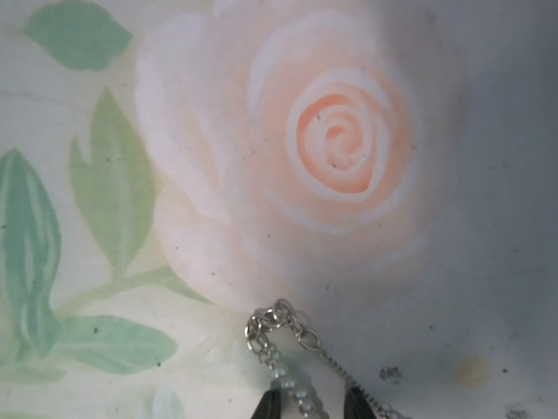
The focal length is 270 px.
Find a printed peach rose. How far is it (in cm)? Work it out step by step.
Location: (300, 97)
Opposite edges: (147, 147), (453, 147)
Size in the image = 453 - 147 = 306 px
Actual size ~ 8.6 cm
Distance = focal length * actual size / size in the image = 270 * 8.6 / 306 = 7.6 cm
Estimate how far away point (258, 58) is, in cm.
7.0
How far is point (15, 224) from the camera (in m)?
0.082
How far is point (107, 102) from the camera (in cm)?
7.3
